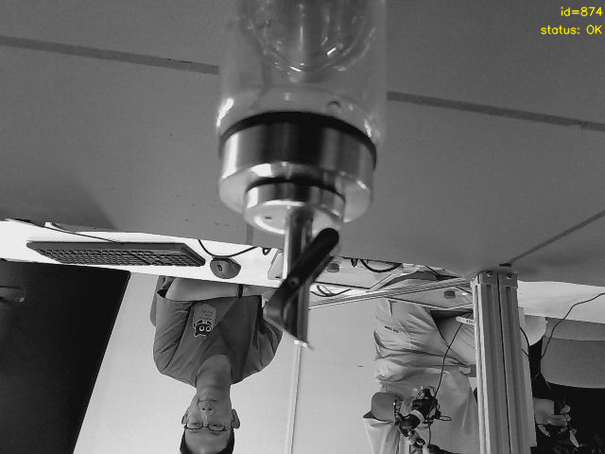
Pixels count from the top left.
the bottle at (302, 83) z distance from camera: 13 centimeters
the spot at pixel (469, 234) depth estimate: 59 centimeters
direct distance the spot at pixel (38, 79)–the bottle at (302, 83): 33 centimeters
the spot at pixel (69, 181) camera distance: 54 centimeters
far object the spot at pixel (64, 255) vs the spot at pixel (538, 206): The spot at pixel (64, 255)
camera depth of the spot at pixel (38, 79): 36 centimeters
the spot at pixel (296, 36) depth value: 13 centimeters
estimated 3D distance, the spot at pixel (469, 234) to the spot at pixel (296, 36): 51 centimeters
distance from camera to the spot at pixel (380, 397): 170 centimeters
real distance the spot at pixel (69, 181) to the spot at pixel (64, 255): 72 centimeters
